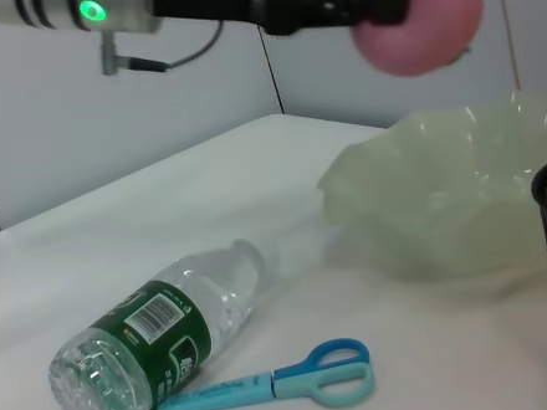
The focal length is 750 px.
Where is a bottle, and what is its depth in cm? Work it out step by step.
Pixel: (138, 355)
Opposite edges: (133, 294), (192, 372)
Size in the image = √((192 − 133)² + (372 − 294)²) = 98 px
Physical size ≈ 5.7 cm
Depth = focal length × physical size / size in the image = 750 × 5.7 / 98 = 43.6 cm
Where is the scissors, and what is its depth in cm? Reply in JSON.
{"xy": [307, 378], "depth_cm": 41.6}
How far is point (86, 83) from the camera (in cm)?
90.5
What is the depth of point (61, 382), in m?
0.425
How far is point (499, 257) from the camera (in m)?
0.443
